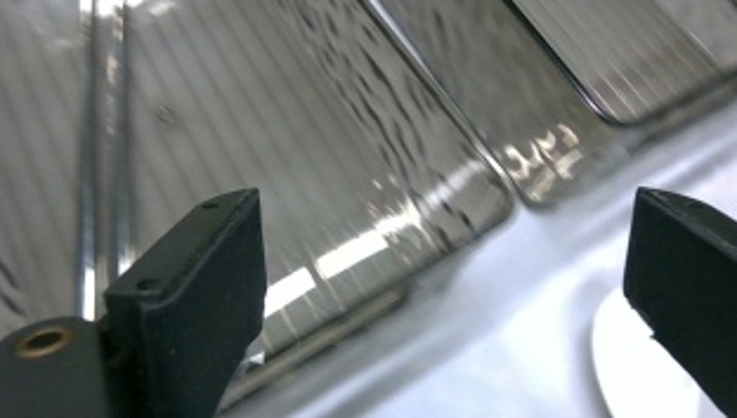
Tell me if pixel <329, 55> is nearer to the camera than 54 cm. Answer yes or no. Answer: yes
the depth at pixel <10, 265>? Answer: about 20.4 cm
Taking 30 cm as the threshold, is pixel <5, 166> beyond it from the camera? Answer yes or no. Answer: no
Distance of pixel <487, 36> from the lens? Answer: about 19.4 cm
What's farther from the viewpoint: pixel <561, 239> or pixel <612, 46>? Answer: pixel <612, 46>
From the viewpoint of this shot, is pixel <41, 90> under 20 cm away? Answer yes or no. Answer: no
